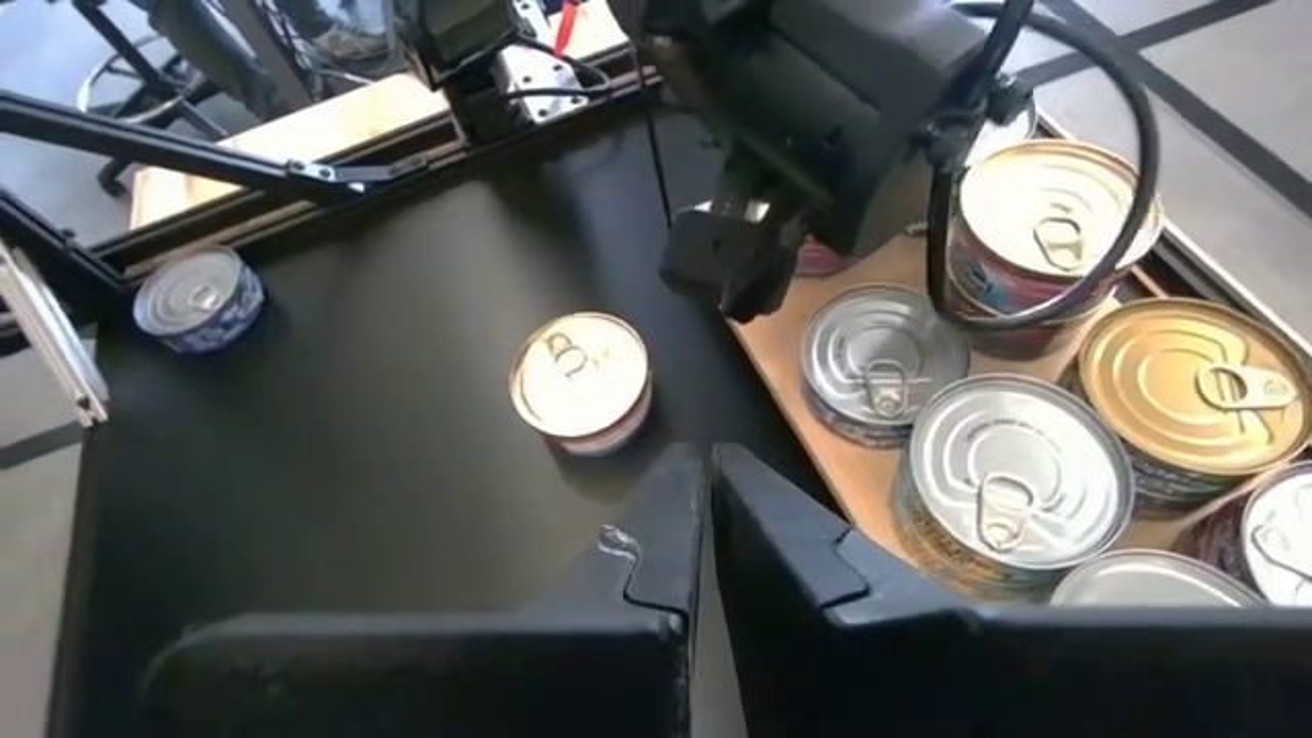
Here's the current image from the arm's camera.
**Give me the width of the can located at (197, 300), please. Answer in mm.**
85

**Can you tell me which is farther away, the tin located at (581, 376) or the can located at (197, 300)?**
can

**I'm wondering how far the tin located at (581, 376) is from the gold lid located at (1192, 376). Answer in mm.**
305

